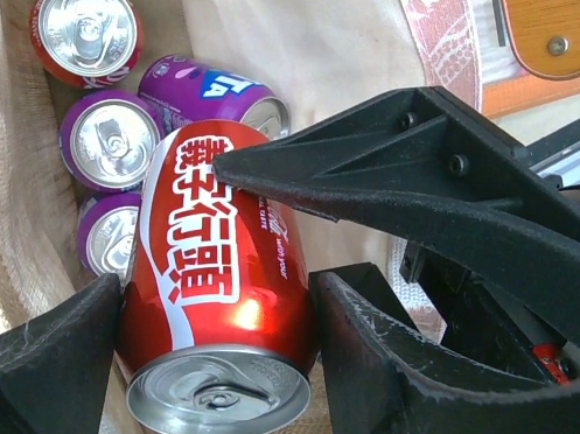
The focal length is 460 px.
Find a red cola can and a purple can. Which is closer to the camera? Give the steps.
Red cola can: pixel (218, 336), depth ≈ 11.4 cm
Purple can: pixel (187, 91), depth ≈ 31.9 cm
Compare the depths: 11.4 < 31.9
Closer to the camera: red cola can
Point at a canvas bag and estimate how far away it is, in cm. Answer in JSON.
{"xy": [293, 6], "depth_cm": 26.7}
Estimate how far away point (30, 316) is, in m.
0.166
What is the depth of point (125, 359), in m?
0.127
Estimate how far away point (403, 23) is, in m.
0.212
